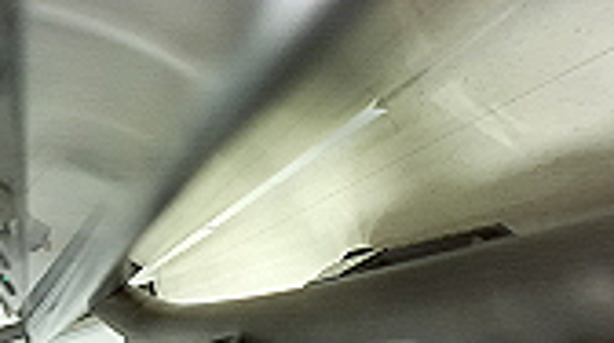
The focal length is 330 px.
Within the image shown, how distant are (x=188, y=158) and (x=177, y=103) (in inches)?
1.22

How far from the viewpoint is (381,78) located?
2.587ft

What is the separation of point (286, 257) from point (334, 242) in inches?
10.41

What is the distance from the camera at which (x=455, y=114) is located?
693mm

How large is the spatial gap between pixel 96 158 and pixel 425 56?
0.70 meters

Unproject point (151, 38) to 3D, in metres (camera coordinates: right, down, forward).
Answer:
(-0.080, -0.069, 0.170)

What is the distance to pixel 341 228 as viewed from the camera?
3.220 ft

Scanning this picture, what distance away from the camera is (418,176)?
787 millimetres

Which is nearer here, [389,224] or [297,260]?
[389,224]

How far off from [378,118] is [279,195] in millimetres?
484

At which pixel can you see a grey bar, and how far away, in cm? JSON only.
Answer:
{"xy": [188, 158], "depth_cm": 18.4}

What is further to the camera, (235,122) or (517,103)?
(517,103)

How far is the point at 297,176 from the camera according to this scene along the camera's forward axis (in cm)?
107.6

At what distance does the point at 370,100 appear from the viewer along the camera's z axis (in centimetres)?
81.9

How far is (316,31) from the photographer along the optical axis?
0.18 metres

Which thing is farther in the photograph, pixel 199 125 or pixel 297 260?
pixel 297 260

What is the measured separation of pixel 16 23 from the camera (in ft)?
0.60

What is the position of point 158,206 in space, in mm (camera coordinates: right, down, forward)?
(-96, 23, 215)
